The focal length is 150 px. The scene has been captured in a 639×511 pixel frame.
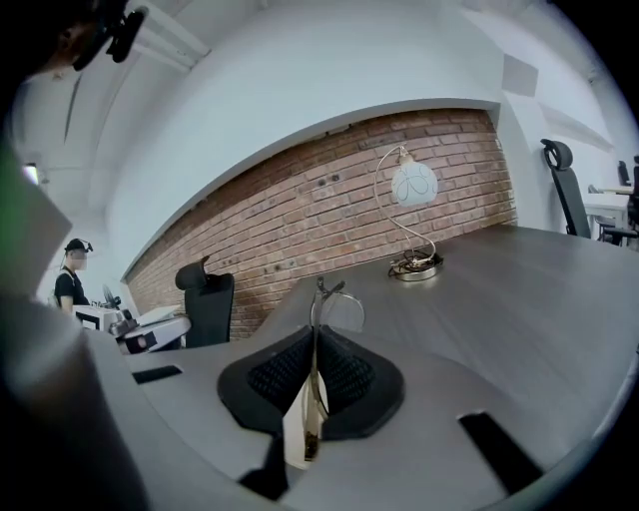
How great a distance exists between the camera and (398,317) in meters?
0.30

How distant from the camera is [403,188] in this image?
14.07 inches

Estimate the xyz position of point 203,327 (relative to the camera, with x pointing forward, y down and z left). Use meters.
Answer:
(0.688, 0.435, 0.668)

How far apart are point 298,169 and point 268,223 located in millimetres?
336

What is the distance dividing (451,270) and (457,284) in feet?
0.30

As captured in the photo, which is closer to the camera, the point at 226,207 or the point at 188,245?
the point at 226,207

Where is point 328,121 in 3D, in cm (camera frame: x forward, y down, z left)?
(53.5, -57.5, -4.3)

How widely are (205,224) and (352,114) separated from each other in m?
1.12

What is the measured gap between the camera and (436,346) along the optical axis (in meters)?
0.19

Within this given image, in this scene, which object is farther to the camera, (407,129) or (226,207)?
(226,207)

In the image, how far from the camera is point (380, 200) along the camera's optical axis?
67.5cm

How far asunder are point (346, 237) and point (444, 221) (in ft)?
1.70

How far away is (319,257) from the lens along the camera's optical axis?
2.608 feet

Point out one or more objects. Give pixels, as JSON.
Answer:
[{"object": "clear lens", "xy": [339, 311]}, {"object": "cream case", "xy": [299, 431]}]

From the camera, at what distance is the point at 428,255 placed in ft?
1.46

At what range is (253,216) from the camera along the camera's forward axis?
828 millimetres

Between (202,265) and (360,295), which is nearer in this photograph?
(360,295)

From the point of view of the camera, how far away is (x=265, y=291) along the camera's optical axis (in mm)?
915
